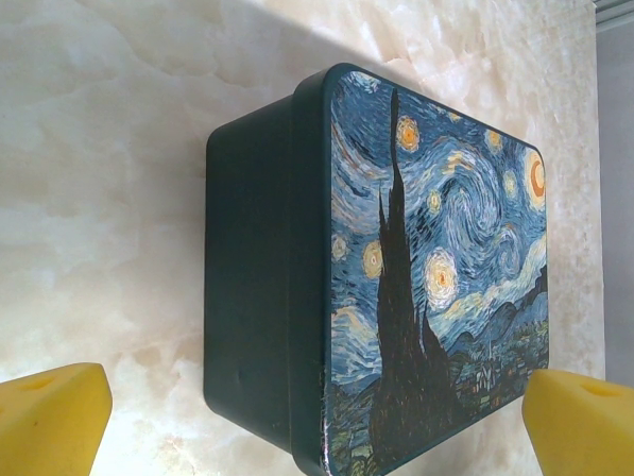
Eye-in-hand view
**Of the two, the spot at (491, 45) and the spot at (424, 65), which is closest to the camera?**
the spot at (424, 65)

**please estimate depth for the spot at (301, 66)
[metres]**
0.213 m

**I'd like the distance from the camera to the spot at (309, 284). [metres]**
0.120 m

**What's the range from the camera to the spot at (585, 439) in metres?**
0.076 m

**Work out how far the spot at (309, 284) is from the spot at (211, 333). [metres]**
0.066 m

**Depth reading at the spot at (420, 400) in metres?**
0.146 m

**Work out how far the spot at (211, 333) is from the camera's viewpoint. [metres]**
0.166 m

